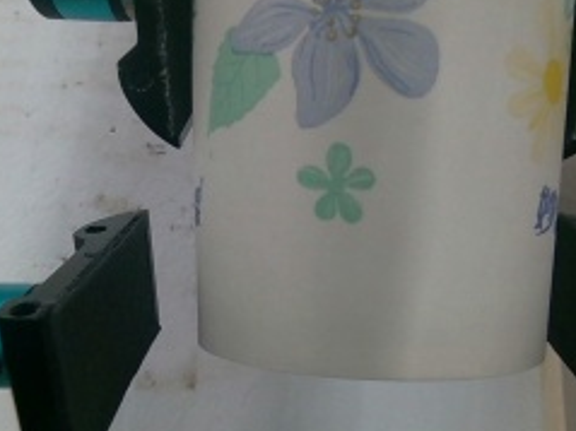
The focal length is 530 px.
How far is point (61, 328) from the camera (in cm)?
6.6
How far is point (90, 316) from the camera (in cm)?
7.4
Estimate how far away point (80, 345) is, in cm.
7.1
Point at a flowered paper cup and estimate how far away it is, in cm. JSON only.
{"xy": [381, 51], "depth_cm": 5.4}
